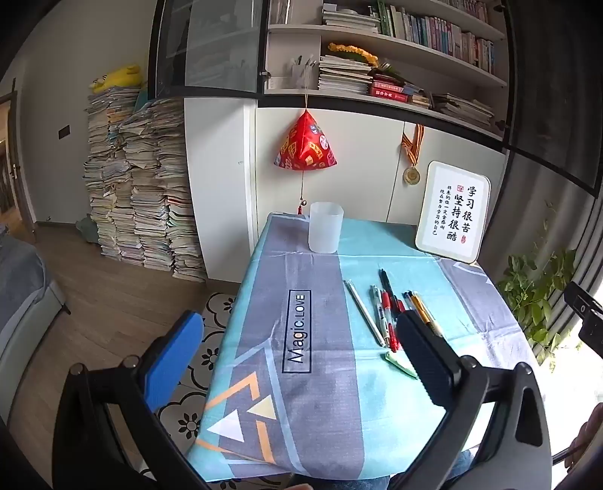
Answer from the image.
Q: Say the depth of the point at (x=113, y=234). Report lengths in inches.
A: That's 42.8in.
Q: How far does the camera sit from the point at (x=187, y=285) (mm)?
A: Around 1101mm.
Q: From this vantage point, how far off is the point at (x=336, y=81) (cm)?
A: I'd say 66.3cm.
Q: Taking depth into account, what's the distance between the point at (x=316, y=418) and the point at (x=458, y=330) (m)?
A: Around 0.292m, point to point.
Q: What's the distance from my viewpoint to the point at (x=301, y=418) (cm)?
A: 22.0cm or so.
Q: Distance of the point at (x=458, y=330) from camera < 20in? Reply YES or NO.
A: YES
